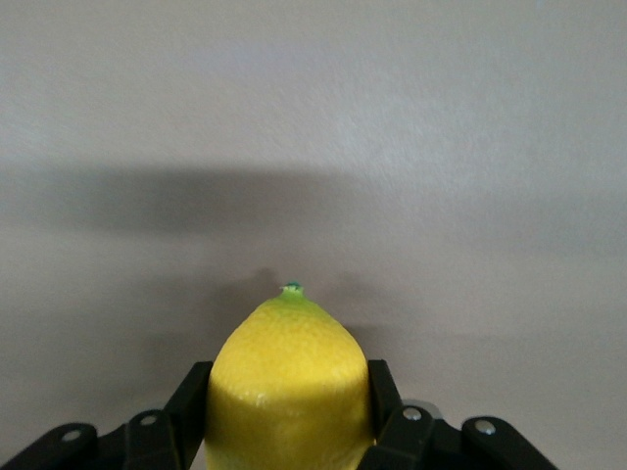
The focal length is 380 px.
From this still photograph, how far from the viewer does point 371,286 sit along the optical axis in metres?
0.173

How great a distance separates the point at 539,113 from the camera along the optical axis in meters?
0.162

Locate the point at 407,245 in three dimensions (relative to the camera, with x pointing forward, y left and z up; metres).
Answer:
(0.170, -0.041, -0.004)

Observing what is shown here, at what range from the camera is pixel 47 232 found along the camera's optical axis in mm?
166

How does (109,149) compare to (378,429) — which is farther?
(109,149)

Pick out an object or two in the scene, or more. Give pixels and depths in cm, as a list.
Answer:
- lemon [290, 377]: 11.8 cm

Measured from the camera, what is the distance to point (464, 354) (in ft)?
0.591

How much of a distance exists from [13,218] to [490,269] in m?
0.215

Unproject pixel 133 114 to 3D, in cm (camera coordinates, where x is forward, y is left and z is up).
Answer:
(15.9, 7.7, 5.2)

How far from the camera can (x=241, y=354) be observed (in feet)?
0.415

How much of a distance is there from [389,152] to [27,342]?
0.187m

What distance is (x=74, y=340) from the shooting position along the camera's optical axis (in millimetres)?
175

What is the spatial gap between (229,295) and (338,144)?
0.083 meters

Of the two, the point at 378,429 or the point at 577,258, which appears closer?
the point at 378,429

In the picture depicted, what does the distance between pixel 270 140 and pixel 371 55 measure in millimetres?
55

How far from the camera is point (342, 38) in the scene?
155 mm

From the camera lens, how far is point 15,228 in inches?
6.53
